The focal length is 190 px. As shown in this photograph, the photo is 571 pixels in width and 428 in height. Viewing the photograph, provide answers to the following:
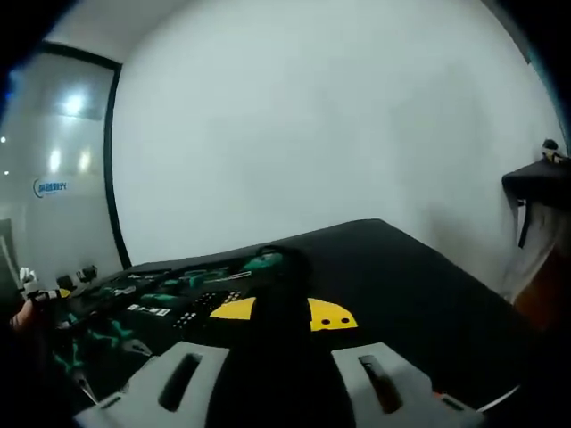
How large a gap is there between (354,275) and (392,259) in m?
0.053

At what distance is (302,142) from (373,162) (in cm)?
22.5

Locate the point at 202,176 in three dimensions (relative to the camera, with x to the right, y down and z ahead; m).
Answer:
(-0.295, -0.131, 0.634)

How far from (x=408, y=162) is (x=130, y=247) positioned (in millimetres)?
1334

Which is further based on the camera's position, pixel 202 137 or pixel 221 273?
pixel 202 137

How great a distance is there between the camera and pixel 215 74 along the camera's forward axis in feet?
1.872

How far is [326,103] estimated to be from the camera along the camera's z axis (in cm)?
50.8

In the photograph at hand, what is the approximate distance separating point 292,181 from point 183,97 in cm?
60.4

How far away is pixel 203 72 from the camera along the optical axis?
579mm

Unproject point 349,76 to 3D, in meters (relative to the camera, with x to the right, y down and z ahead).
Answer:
(0.216, -0.450, 0.473)

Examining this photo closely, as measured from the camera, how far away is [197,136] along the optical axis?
2.029ft

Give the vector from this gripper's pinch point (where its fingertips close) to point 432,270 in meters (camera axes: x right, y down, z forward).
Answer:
(0.130, -0.001, 0.004)

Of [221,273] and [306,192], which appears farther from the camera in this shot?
[306,192]

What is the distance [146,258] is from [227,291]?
867 millimetres

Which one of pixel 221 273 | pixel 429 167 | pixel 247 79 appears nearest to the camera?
pixel 221 273

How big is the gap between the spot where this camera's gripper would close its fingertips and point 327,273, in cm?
6.5

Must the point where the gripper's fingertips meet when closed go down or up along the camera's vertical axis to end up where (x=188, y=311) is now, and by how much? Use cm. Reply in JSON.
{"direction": "down", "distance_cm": 5.3}

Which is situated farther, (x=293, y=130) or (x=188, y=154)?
(x=188, y=154)

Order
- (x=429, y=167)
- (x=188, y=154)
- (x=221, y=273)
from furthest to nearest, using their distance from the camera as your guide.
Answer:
1. (x=188, y=154)
2. (x=429, y=167)
3. (x=221, y=273)

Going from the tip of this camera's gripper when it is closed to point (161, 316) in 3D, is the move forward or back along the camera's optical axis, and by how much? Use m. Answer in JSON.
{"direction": "forward", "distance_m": 0.035}

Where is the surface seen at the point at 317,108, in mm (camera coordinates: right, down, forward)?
(105, -326, 517)

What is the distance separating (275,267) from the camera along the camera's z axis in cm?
23.8

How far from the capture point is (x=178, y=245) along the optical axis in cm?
70.3

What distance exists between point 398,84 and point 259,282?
696 millimetres

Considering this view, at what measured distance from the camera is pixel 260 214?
605 mm

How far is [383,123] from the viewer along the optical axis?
1.562 ft

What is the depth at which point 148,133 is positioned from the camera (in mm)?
676
